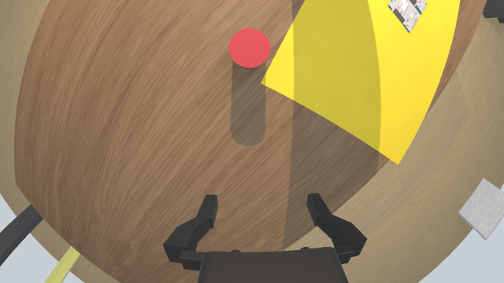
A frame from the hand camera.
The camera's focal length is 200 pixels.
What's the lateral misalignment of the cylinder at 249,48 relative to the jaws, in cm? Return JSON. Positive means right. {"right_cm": -1.0}
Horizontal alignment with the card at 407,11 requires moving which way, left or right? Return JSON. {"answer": "right"}
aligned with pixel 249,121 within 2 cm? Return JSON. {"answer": false}
